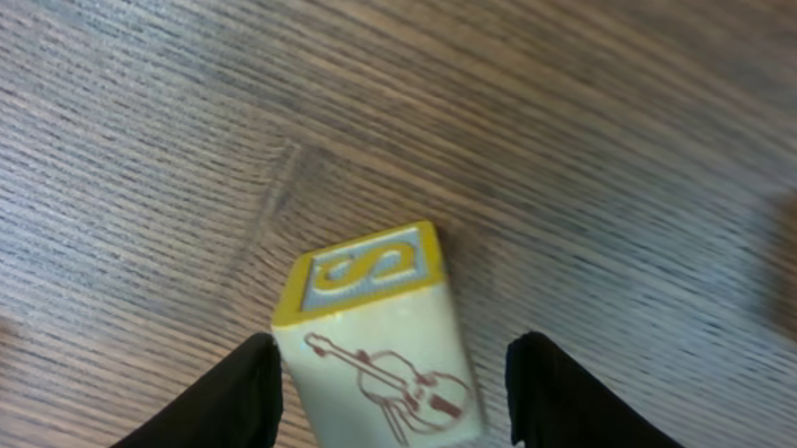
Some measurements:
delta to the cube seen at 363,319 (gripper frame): 0.5 cm to the left; 1.7 cm up; 0.7 cm back
